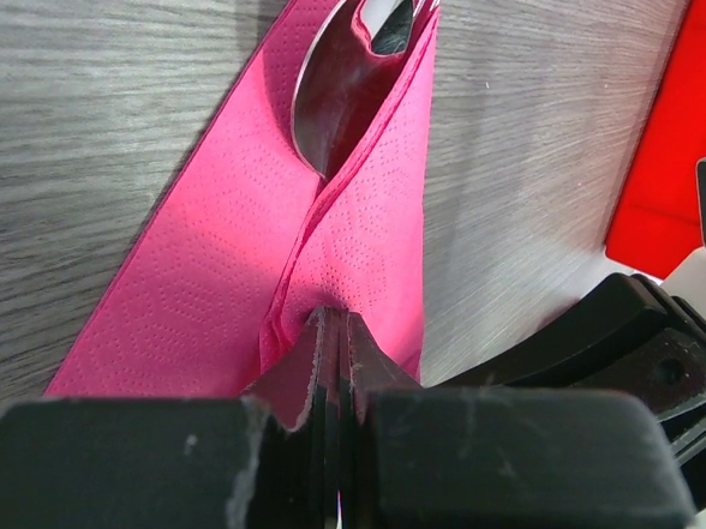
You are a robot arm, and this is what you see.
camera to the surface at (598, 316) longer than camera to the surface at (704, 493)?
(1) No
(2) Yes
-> (2) Yes
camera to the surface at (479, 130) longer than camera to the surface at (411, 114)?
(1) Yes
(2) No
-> (1) Yes
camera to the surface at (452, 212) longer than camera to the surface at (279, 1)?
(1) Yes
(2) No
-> (1) Yes
